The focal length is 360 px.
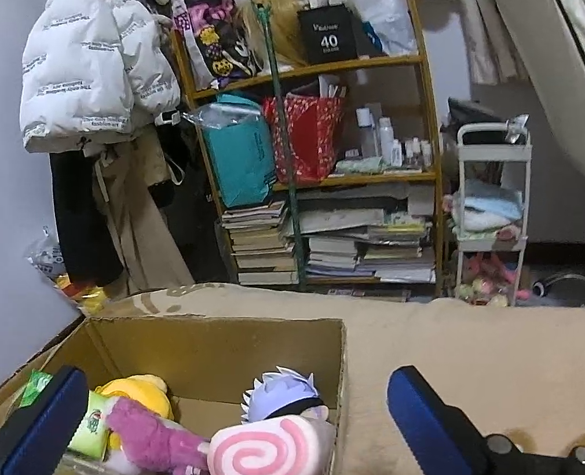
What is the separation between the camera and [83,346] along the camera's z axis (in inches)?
11.36

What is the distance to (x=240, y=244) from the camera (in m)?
1.147

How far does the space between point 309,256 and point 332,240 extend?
0.086m

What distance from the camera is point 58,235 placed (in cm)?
105.8

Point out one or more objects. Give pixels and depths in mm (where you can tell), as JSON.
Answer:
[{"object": "yellow plush", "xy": [139, 394]}, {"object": "pink plush", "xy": [153, 438], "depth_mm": 210}]

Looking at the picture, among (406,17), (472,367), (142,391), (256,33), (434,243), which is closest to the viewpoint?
(142,391)

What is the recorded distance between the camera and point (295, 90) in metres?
0.955

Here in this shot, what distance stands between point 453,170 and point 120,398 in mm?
977

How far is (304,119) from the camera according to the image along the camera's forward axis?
954 millimetres

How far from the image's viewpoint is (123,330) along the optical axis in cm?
29.8

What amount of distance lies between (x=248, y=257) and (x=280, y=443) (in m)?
0.990

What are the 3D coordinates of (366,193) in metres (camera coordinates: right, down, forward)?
(0.226, -0.135, 1.072)

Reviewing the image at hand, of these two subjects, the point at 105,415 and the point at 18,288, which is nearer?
the point at 105,415

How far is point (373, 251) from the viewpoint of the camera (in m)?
1.113

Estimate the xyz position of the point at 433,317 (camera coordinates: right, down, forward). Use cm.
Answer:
(17.9, 9.6, 41.6)

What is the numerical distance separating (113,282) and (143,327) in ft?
2.980

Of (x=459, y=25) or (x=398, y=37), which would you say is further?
(x=459, y=25)

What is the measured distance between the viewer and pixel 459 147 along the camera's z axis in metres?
0.743
